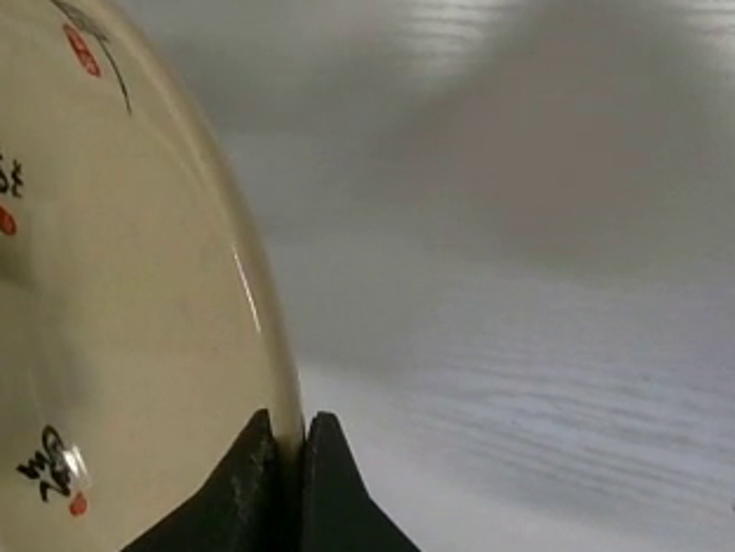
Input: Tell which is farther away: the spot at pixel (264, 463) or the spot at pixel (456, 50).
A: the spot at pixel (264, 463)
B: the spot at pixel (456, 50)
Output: B: the spot at pixel (456, 50)
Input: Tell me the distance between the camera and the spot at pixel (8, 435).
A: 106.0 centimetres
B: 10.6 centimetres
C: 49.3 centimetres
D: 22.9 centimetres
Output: D: 22.9 centimetres
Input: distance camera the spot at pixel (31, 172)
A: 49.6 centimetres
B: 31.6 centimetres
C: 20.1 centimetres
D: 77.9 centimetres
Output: C: 20.1 centimetres
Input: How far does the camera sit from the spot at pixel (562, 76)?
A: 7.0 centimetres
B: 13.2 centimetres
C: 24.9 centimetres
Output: C: 24.9 centimetres
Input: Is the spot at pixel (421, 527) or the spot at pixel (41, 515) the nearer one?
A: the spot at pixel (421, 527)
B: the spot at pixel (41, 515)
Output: B: the spot at pixel (41, 515)
